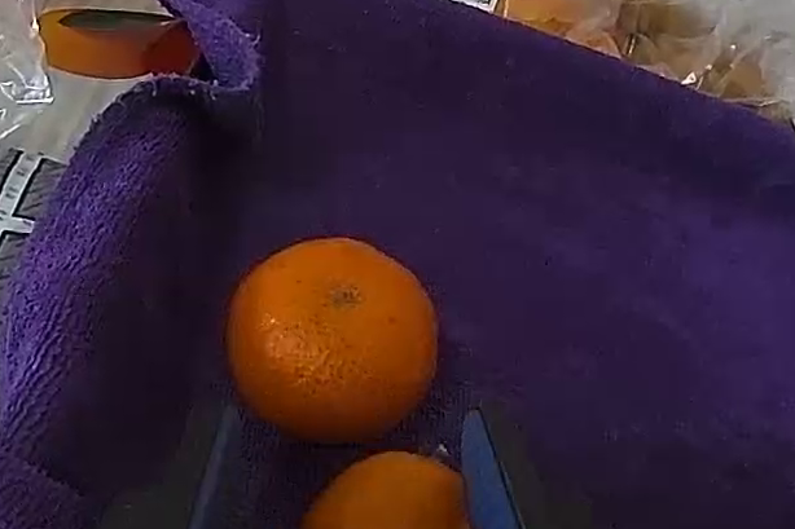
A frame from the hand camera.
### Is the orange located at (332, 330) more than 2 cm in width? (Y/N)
Y

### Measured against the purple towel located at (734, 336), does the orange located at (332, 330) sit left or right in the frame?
left

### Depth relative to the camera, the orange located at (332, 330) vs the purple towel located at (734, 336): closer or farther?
closer

